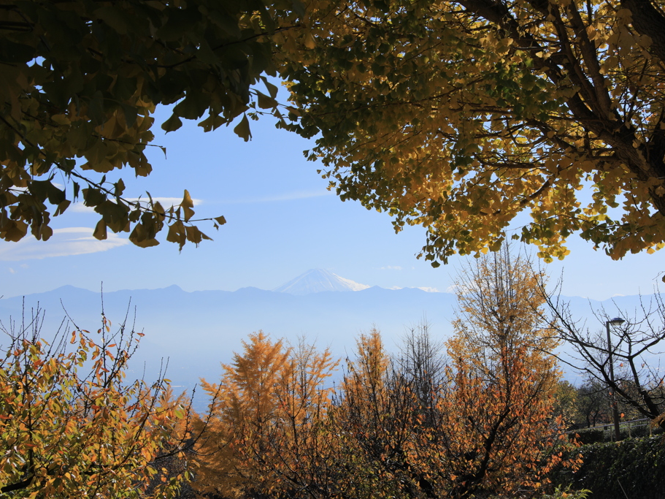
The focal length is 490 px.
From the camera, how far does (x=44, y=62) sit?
1657mm

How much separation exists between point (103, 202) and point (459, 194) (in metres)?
3.40

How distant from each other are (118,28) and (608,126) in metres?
3.92

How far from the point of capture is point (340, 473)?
6.20 meters

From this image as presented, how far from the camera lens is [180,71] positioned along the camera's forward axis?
1449 millimetres

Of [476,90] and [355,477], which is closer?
[476,90]

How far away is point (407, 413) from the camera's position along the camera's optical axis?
6.64 m

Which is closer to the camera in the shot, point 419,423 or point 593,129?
point 593,129

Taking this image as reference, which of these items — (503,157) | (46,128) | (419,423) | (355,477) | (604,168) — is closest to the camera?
(46,128)

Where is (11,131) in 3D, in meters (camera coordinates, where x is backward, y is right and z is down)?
(-1.85, -1.20, -0.44)

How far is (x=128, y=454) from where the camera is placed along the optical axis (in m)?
4.63

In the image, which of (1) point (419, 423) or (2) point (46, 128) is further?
(1) point (419, 423)

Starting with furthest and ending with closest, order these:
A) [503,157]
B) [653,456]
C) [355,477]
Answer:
[653,456] → [355,477] → [503,157]

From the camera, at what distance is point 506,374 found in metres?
9.26

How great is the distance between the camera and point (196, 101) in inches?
58.3

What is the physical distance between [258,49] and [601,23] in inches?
154

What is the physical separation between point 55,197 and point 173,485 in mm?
4264

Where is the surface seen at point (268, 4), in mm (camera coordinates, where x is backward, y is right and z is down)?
(-2110, -272, -1049)

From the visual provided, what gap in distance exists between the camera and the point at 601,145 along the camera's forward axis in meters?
5.94

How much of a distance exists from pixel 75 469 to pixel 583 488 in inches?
514

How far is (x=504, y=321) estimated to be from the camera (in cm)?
1959

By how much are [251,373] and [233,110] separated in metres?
15.4

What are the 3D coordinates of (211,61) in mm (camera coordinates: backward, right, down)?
(-1322, -325, -506)
